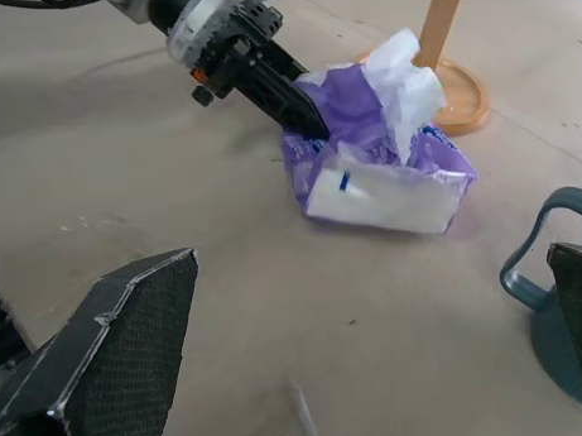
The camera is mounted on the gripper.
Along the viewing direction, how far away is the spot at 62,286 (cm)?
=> 25.3 cm
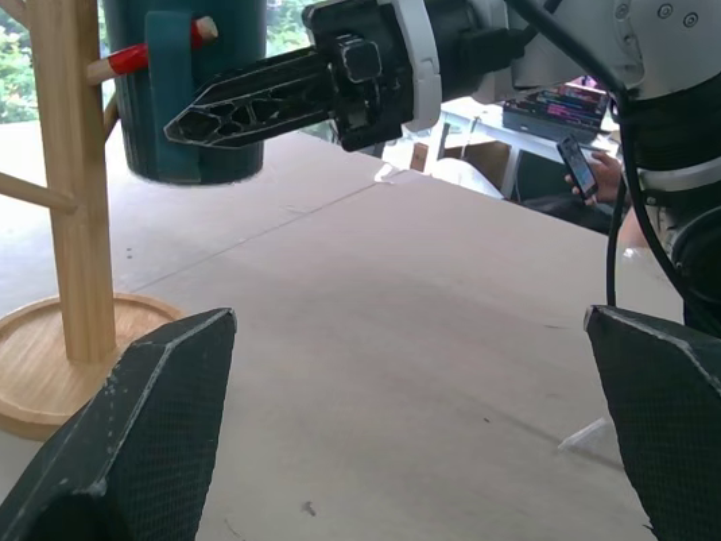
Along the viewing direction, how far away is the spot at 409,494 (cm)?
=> 26.0 cm
